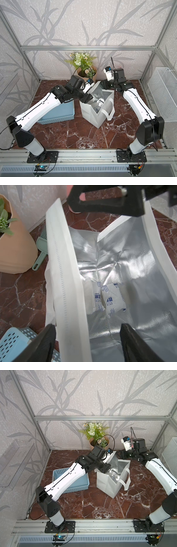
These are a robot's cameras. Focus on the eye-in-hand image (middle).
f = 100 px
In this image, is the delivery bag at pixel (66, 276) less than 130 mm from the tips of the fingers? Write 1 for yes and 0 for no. 1
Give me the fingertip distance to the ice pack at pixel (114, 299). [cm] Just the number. 25.6
